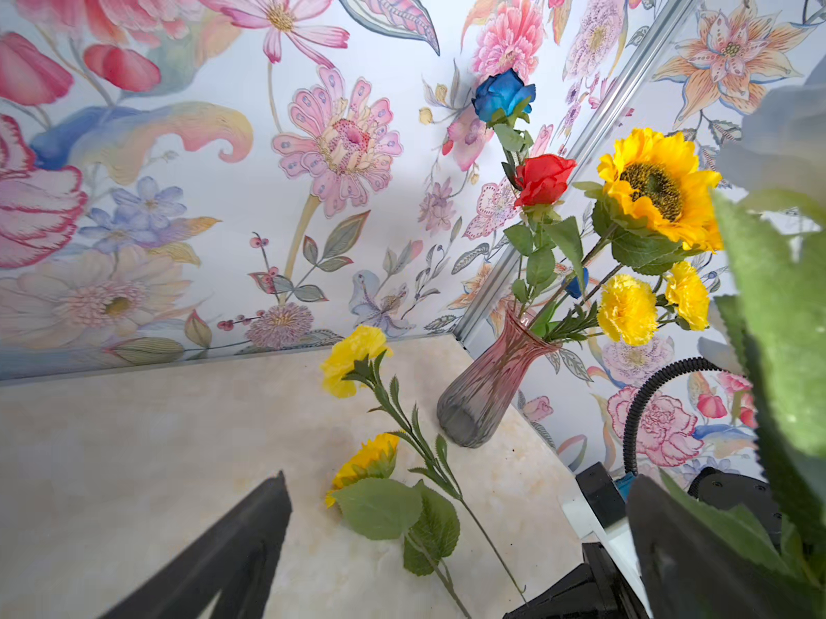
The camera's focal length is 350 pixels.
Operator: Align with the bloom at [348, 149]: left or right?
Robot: The answer is left.
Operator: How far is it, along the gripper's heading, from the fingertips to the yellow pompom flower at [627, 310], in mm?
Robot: Approx. 244 millimetres.
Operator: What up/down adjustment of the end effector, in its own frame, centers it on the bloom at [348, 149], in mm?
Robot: You'd move 54 millimetres up.
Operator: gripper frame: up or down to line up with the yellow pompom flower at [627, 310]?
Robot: Go down.
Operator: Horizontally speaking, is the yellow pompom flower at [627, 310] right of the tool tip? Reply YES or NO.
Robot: YES
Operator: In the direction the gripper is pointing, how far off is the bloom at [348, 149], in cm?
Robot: It's 37.0 centimetres.
